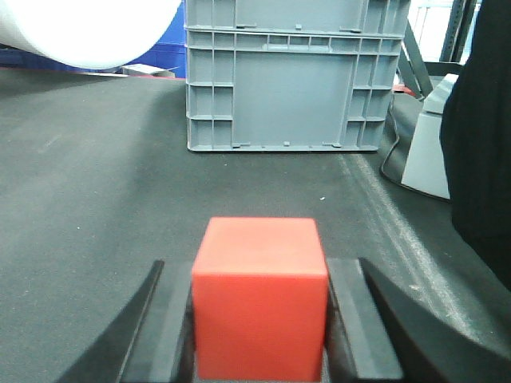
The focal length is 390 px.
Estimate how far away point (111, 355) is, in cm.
7.2
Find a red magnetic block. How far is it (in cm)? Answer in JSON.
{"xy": [259, 296], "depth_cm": 9.3}
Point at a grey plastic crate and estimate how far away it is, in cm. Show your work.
Pixel: (287, 76)
Endpoints: (187, 90), (389, 94)
Apparent span = √((389 - 187)² + (94 - 90)²) = 202 px
True span ≈ 38.5 cm
Depth = focal length × true span / apparent span = 390 × 38.5 / 202 = 74.3 cm
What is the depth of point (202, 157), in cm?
75.8
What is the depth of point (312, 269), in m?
0.094
